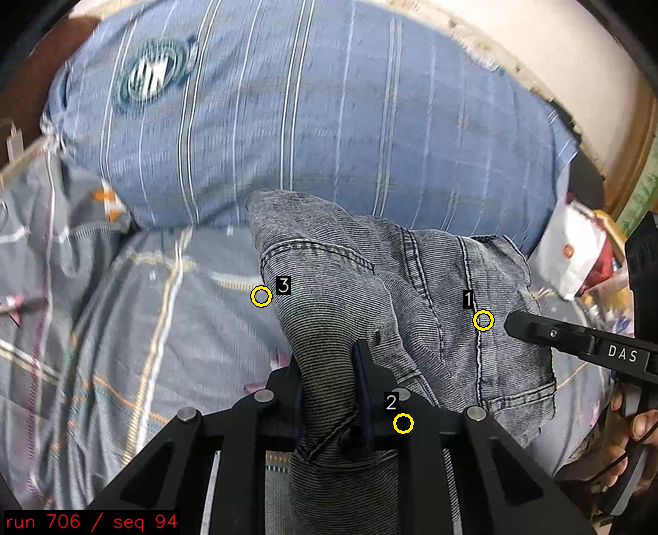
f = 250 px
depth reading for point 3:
269 mm.
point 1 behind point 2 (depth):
81 mm.
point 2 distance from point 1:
117 mm.
